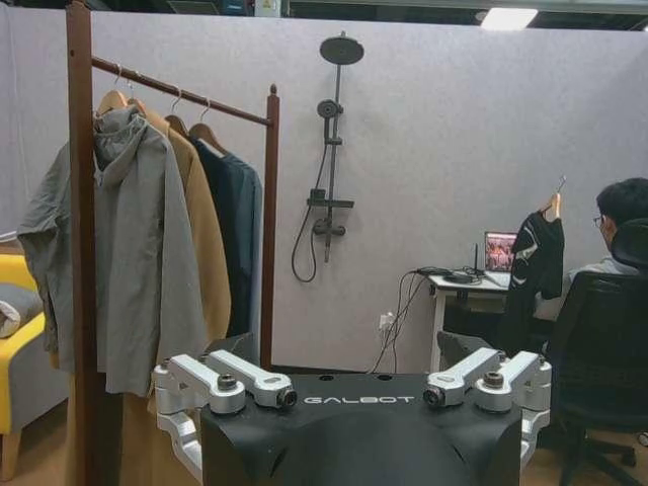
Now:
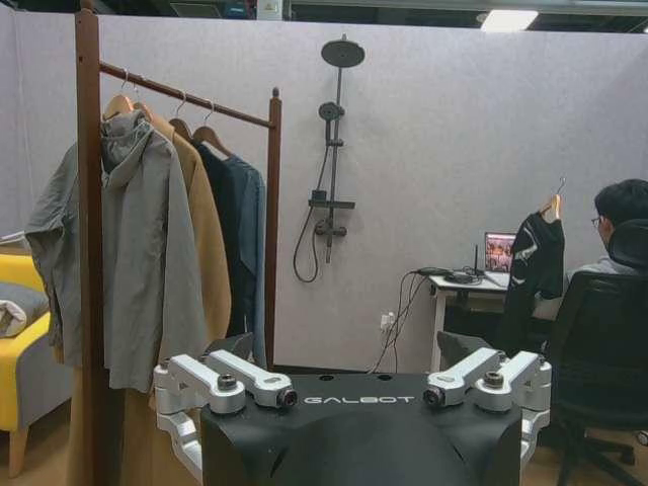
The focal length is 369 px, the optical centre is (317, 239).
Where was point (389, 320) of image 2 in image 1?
[388, 320]
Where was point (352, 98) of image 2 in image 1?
[351, 96]
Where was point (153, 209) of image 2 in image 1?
[148, 207]
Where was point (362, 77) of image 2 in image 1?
[362, 74]
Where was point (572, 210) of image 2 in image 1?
[573, 209]
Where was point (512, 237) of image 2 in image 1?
[513, 236]
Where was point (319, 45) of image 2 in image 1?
[318, 42]
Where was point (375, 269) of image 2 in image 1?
[374, 269]
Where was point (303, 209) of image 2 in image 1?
[301, 208]
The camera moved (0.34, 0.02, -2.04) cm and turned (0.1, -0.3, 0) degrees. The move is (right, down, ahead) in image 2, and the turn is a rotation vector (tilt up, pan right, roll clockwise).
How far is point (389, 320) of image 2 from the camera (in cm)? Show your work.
Match in image 1: (388, 320)
Lens distortion: small
Without the rotation = (388, 320) rotated by (-0.1, 0.3, 0) degrees = (390, 321)
Parallax in x = 390 - 389 = 1 px, too small to triangulate
Estimated depth ≈ 219.7 cm
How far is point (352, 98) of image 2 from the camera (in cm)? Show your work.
Match in image 1: (351, 96)
Lens distortion: small
Without the rotation = (351, 96) rotated by (-0.1, 0.3, 0) degrees = (353, 97)
Parallax in x = 353 - 352 = 1 px, too small to triangulate
Estimated depth ≈ 210.0 cm
